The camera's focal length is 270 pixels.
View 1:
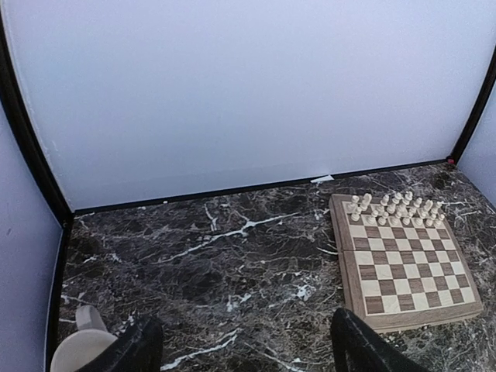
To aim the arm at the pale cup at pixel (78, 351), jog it 17 centimeters left and 15 centimeters down.
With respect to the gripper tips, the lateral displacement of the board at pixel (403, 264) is 28 centimeters right.
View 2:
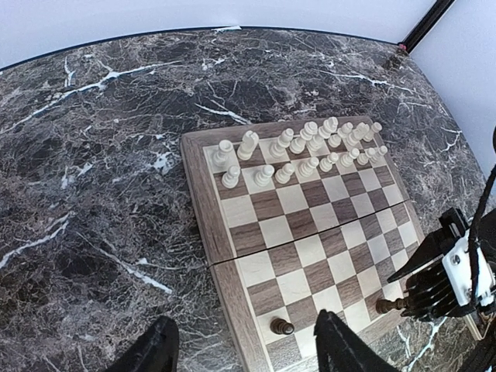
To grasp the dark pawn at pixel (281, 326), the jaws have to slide right.
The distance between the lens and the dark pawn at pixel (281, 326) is 21 centimeters.
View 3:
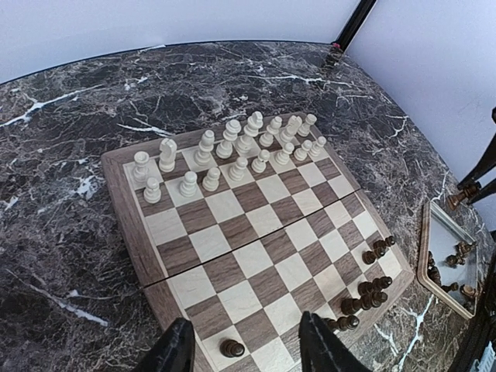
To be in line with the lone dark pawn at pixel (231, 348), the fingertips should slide 1 centimeter left.
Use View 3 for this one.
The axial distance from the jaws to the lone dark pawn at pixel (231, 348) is 5 centimeters.
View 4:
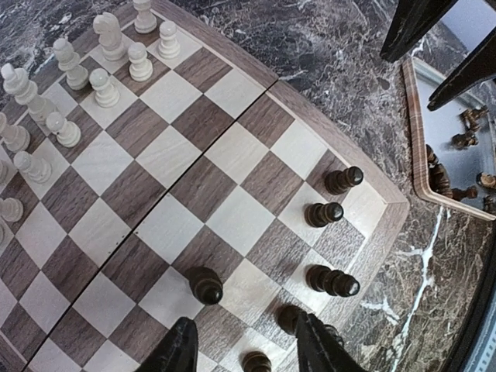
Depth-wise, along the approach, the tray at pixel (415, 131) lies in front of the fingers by 16 centimeters.
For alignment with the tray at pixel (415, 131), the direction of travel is right.
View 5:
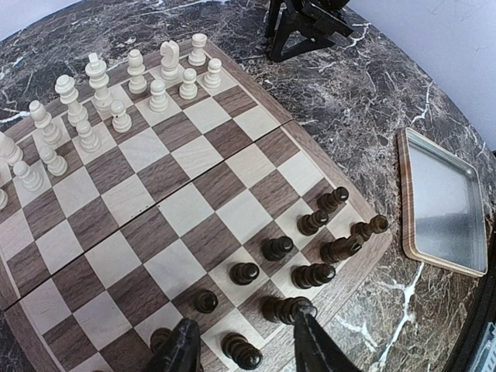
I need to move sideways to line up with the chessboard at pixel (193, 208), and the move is 4 centimeters left.
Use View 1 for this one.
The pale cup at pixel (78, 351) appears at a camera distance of 20 centimeters.
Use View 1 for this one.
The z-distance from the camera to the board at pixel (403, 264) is 40 centimeters.
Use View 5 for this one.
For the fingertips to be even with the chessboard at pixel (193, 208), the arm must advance 10 centimeters.
